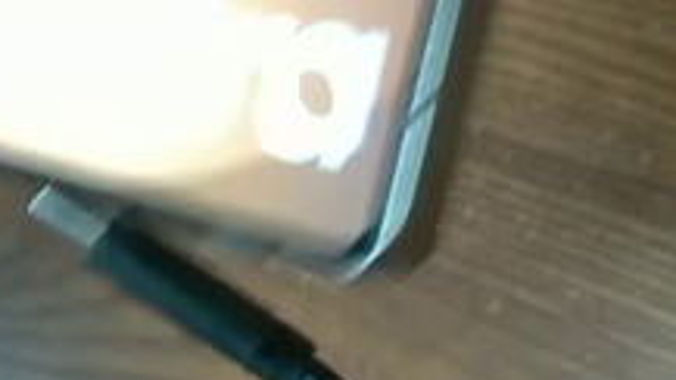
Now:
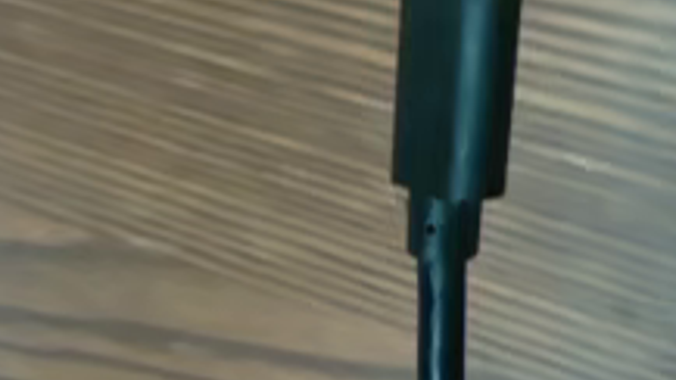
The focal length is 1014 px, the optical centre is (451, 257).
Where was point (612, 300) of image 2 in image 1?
out of view
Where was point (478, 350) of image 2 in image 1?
out of view
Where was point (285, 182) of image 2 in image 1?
out of view
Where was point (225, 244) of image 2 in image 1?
out of view
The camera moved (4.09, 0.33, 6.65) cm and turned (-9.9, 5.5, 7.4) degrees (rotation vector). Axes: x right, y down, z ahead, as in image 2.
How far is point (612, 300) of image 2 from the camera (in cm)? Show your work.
In image 1: out of view, so can't triangulate
Depth by eye ≈ 19.7 cm
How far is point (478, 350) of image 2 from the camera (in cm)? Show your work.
In image 1: out of view, so can't triangulate
Depth by eye ≈ 21.0 cm
